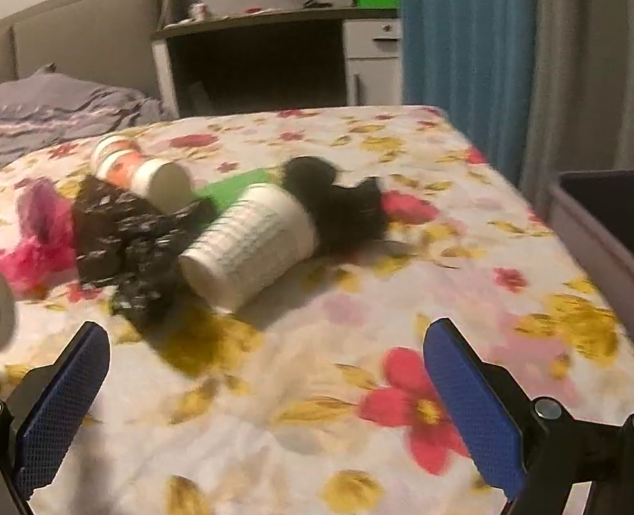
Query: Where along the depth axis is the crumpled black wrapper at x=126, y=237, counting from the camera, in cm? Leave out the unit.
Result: 28.7
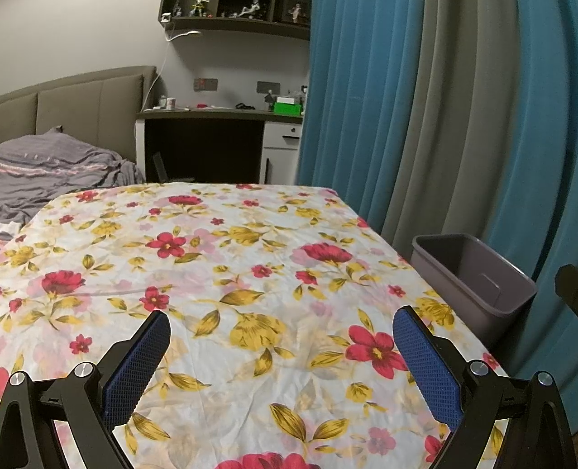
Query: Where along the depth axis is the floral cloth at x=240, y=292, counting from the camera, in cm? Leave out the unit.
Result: 35.1
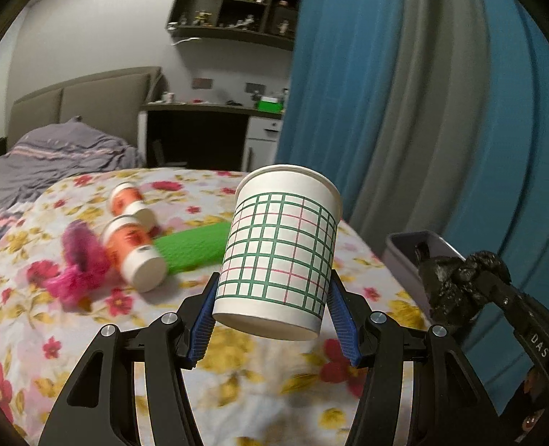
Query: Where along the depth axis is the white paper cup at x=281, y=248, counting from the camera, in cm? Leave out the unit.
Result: 8.9
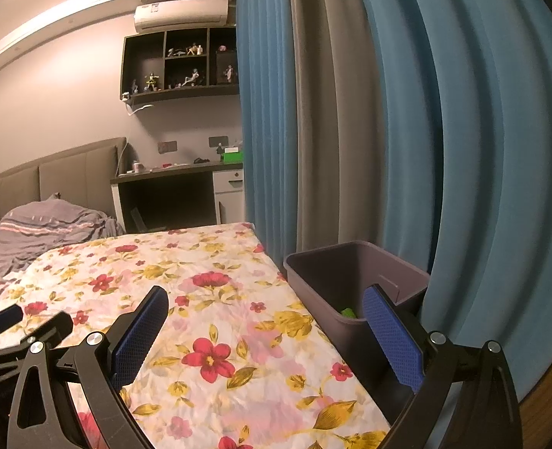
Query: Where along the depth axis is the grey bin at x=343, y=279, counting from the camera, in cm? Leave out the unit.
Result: 55.4
